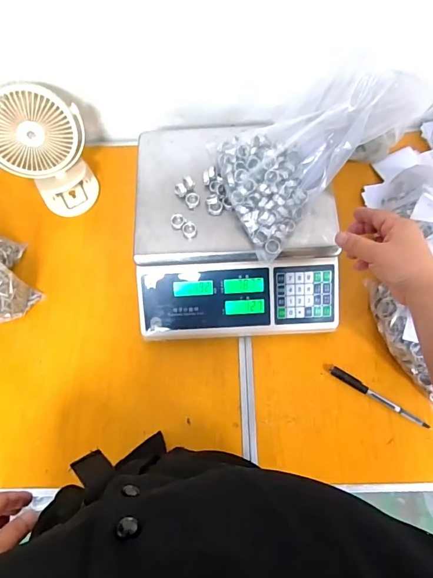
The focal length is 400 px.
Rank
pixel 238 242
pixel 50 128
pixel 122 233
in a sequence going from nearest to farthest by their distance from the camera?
pixel 238 242, pixel 50 128, pixel 122 233

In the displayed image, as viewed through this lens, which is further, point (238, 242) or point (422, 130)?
point (422, 130)

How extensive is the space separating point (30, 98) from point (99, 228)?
219 mm

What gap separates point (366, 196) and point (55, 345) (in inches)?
22.22

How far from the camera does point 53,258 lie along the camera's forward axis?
679mm

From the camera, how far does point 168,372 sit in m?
0.597

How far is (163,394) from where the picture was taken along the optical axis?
0.585 m

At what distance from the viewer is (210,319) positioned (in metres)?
0.576

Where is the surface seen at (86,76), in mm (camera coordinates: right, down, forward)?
(-245, -399, 742)

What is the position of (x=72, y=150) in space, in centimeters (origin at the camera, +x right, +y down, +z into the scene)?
(-23.4, -22.4, 64.1)

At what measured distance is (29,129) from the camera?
60.1 cm

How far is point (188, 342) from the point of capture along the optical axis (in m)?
0.608

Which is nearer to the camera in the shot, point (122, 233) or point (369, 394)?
point (369, 394)

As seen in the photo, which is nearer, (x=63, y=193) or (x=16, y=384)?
(x=16, y=384)

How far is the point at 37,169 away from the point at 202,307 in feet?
1.185

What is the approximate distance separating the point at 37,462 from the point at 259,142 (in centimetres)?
55.3

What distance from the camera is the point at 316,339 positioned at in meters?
0.608

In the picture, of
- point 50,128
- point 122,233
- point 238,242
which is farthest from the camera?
point 122,233

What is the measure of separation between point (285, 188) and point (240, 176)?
6.4 cm

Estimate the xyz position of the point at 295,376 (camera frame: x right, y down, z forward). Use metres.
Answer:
(0.117, 0.130, 0.586)

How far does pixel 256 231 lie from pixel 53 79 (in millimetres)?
501

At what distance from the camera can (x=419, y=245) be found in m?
0.391

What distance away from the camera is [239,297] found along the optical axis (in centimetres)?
57.3
